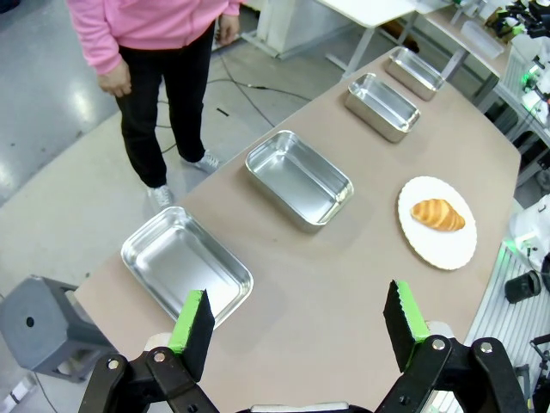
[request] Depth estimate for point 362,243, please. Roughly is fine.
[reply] 57 centimeters
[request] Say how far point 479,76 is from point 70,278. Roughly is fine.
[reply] 425 centimeters
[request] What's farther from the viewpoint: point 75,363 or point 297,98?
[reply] point 297,98
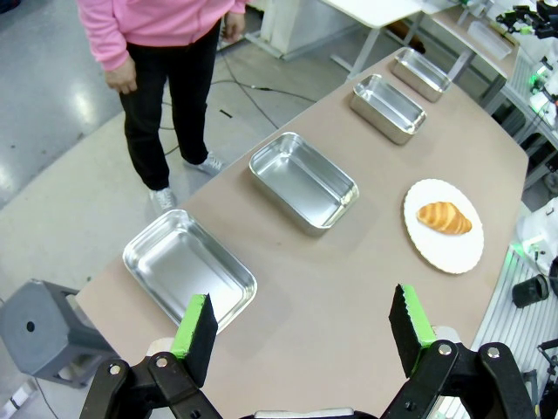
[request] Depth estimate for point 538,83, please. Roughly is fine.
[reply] 128 centimeters
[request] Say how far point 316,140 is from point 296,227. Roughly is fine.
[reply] 21 centimeters
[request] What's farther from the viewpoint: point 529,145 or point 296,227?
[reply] point 529,145
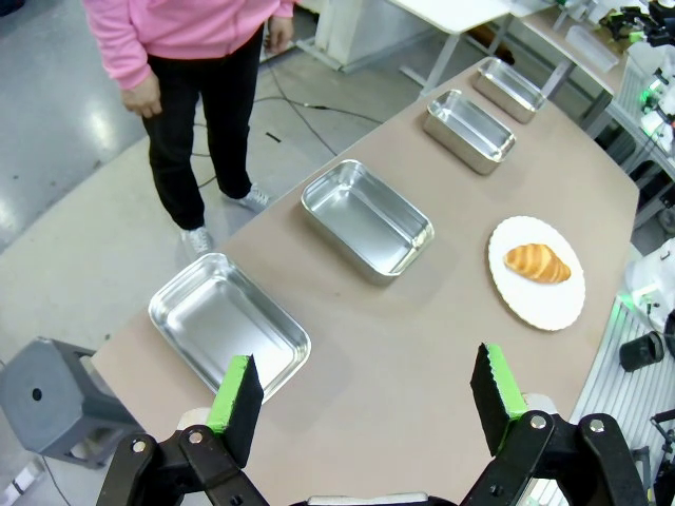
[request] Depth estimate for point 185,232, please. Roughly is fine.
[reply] 143 centimeters
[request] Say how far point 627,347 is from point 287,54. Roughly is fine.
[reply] 228 centimeters
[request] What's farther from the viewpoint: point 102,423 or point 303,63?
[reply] point 303,63
